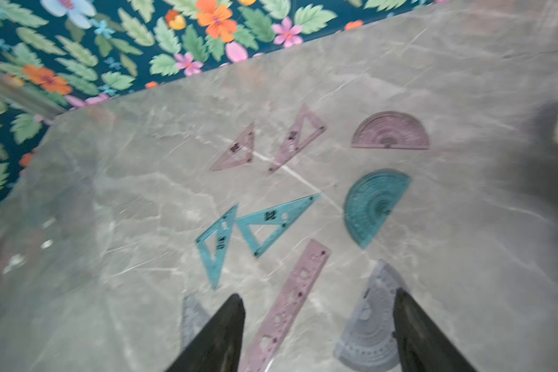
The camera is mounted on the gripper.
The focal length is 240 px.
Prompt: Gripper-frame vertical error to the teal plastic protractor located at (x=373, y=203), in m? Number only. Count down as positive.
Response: 0.076

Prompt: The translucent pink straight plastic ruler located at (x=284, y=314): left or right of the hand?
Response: left

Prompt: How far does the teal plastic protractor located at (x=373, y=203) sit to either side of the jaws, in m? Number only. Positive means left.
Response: -0.073

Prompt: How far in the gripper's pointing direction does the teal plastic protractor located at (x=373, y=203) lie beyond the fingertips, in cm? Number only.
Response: 18.3

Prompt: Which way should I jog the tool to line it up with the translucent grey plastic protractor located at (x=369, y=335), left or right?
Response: right

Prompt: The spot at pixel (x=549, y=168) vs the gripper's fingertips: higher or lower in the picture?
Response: higher

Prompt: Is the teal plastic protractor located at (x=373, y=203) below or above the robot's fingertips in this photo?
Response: above

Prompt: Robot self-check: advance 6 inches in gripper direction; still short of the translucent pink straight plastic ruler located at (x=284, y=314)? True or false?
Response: false

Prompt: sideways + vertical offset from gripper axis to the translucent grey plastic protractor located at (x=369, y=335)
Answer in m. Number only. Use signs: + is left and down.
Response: (-0.056, 0.154)

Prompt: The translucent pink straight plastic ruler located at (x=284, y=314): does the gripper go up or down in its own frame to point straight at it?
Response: down

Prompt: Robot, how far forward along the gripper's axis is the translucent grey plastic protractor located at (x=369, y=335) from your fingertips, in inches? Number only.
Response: 3.2

